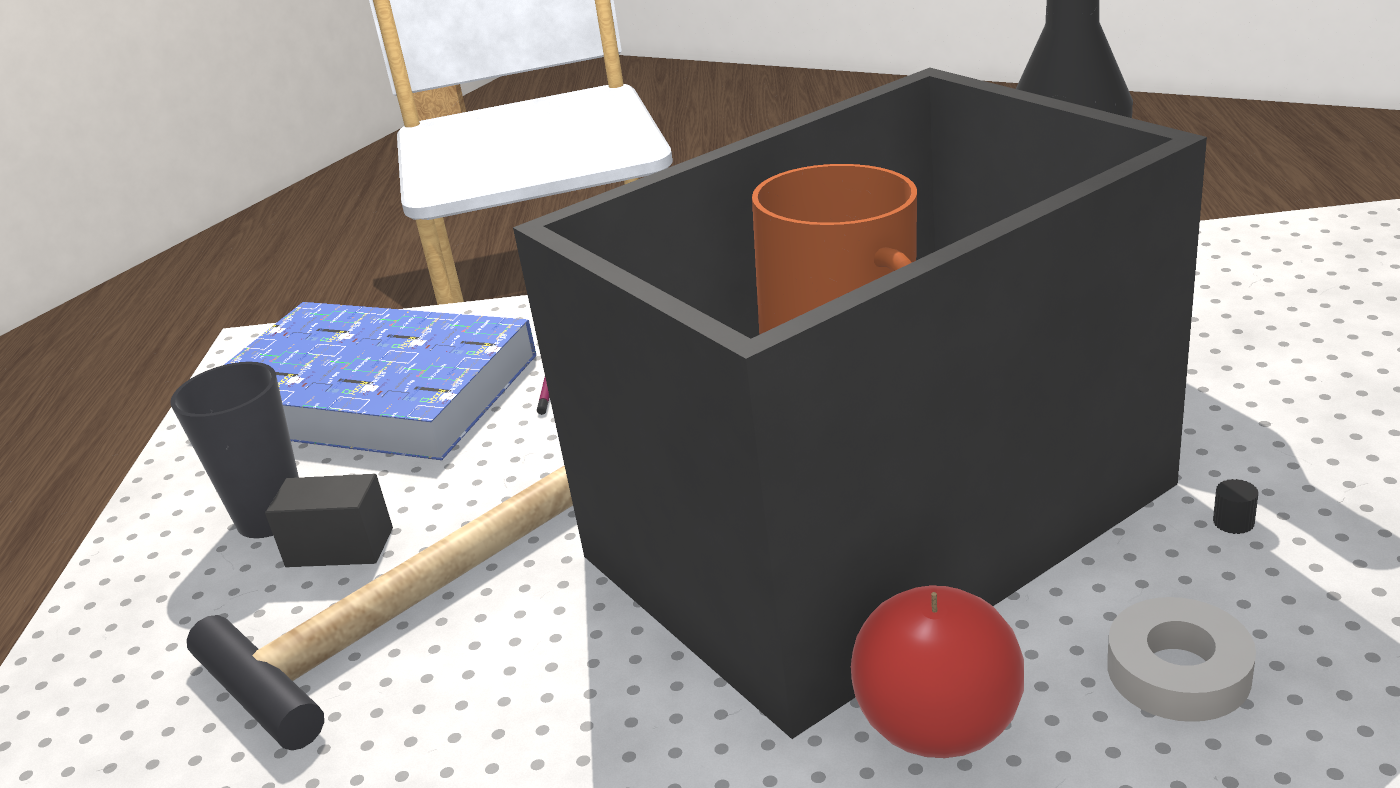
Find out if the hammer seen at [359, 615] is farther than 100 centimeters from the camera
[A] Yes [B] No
[B]
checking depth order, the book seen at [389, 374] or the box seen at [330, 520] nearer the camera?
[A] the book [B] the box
[B]
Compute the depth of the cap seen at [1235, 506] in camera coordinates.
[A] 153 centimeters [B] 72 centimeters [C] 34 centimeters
[B]
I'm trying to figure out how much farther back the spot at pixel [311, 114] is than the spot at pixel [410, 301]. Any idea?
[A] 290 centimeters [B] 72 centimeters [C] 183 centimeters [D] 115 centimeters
[B]
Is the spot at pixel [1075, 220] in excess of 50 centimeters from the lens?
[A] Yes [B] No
[A]
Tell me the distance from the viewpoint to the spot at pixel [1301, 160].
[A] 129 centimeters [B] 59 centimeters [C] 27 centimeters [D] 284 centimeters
[D]
